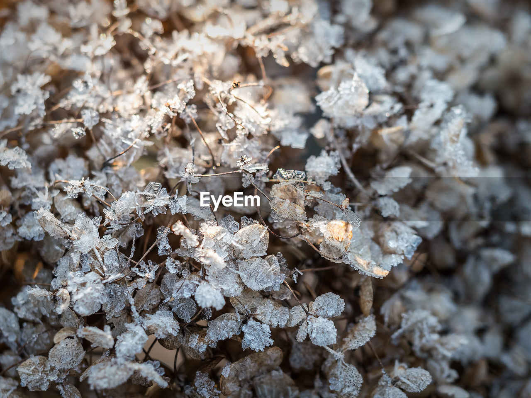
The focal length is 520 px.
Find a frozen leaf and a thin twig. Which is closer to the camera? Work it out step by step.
Frozen leaf: at (108, 374), depth: about 14.3 cm
Thin twig: at (346, 164), depth: about 18.3 cm
Depths: 14.3 < 18.3
Answer: frozen leaf
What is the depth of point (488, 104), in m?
0.232
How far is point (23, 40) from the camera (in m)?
0.202
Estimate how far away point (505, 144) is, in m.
0.243
